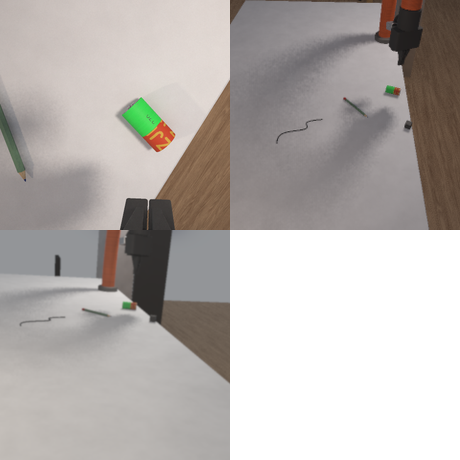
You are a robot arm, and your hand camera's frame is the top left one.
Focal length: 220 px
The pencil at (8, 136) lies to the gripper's left.
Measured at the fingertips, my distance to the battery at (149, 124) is 10cm.
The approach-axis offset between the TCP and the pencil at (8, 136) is 13cm.
